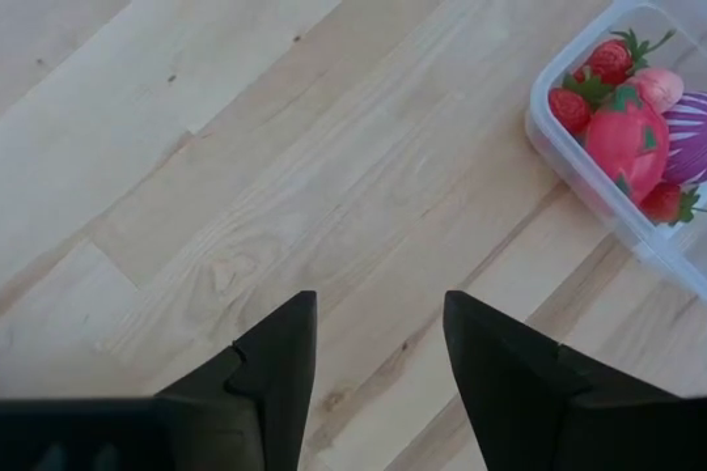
### End effector frame, image vertical: up or down toward the magenta striped ball?
up

### Which of the small strawberry at (665, 207) and the red strawberry at (567, 104) is closer to the fingertips of the robot arm?
red strawberry

### How far across, left or right, is the magenta striped ball from the jaws? Give it in inches. Leave out the unit. Count right as positive.
7.6

### How far does the arm still need to advance before the fingertips are even with the magenta striped ball? Give it in inches. Leave out the unit.
5.9

